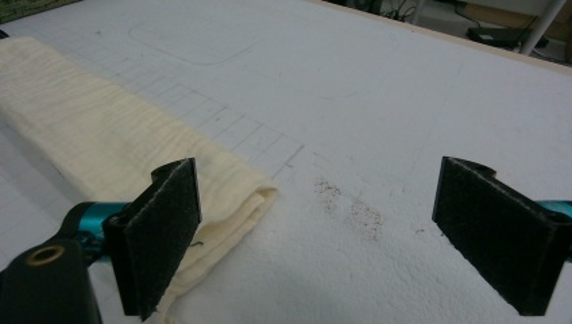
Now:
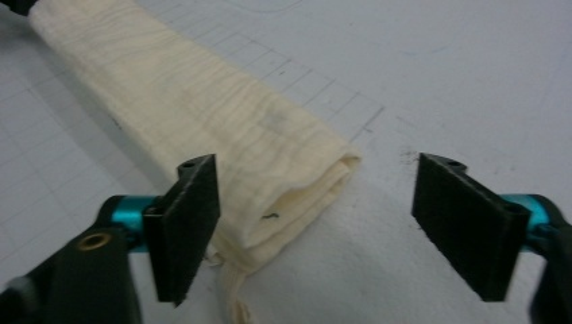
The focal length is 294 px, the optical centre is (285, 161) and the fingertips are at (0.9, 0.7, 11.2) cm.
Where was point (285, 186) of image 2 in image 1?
[207, 220]
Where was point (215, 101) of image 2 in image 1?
[152, 150]
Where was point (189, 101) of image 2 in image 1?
[129, 151]
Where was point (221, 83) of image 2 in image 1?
[158, 132]
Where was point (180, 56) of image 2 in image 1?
[122, 109]
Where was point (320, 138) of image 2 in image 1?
[238, 176]
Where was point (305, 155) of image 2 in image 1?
[224, 193]
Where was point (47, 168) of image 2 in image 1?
out of view
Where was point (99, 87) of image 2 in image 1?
[45, 142]
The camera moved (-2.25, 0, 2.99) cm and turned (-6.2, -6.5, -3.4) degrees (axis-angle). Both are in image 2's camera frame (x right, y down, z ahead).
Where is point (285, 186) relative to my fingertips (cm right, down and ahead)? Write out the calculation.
In image 1: (207, 220)
Lens distortion: small
With the camera's turn undone = (207, 220) rotated by (6.2, 6.5, 3.4) degrees = (240, 183)
Disparity in x = 240 - 285 = -45 px
Pixels from centre = 240 - 285 = -45 px
Depth = (focal length * move right - pixels from centre * move ahead) / disparity = (294 * (-2.25) - (-45) * 2.99) / (-45) = (-661.5 - (-134.55)) / (-45) = -526.95 / (-45) = 11.7 cm
Right of the camera = (x - centre x) * depth / focal length = (285 - 285) * 11.7 / 294 = 0.0 cm
Down from the camera = (y - centre y) * depth / focal length = (186 - 161) * 11.7 / 294 = 1.0 cm
Offset = (right, down, depth) - fingertips = (0.0, 1.0, 11.7) - (0.9, 0.7, 11.2) = (-0.9, 0.3, 0.5) cm
Between the fingers? yes
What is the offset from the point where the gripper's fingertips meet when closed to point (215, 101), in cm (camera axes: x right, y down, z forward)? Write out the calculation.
In image 1: (152, 150)
Lens distortion: small
With the camera's turn undone = (152, 150) rotated by (6.2, 6.5, 3.4) degrees = (191, 112)
Disparity in x = 191 - 215 = -24 px
Pixels from centre = 191 - 285 = -94 px
Depth = (focal length * move right - pixels from centre * move ahead) / disparity = (294 * (-2.25) - (-94) * 2.99) / (-24) = (-661.5 - (-281.06)) / (-24) = -380.44 / (-24) = 15.9 cm
Right of the camera = (x - centre x) * depth / focal length = (215 - 285) * 15.9 / 294 = -3.8 cm
Down from the camera = (y - centre y) * depth / focal length = (101 - 161) * 15.9 / 294 = -3.2 cm
Offset = (right, down, depth) - fingertips = (-3.8, -3.2, 15.9) - (0.9, 0.7, 11.2) = (-4.7, -3.9, 4.7) cm
Between the fingers? no
